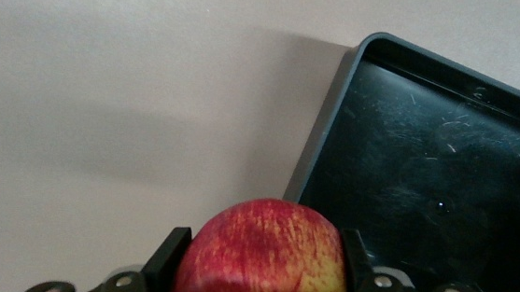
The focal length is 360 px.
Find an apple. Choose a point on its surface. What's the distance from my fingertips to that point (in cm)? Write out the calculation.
Where the fingertips would meet: at (264, 256), depth ~ 16.4 cm
Apple: at (259, 270), depth ~ 11.3 cm
Ahead = object depth - fingertip depth = 11.3 - 16.4 = -5.1 cm
Right of the fingertips ~ 0.1 cm
Down from the fingertips ~ -1.5 cm
Total distance = sqrt(ahead**2 + right**2 + down**2) = sqrt((-5.1)**2 + 0.1**2 + (-1.5)**2) = 5.3 cm
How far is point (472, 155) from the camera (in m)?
0.351
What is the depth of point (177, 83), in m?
0.337
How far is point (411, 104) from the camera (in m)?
0.340
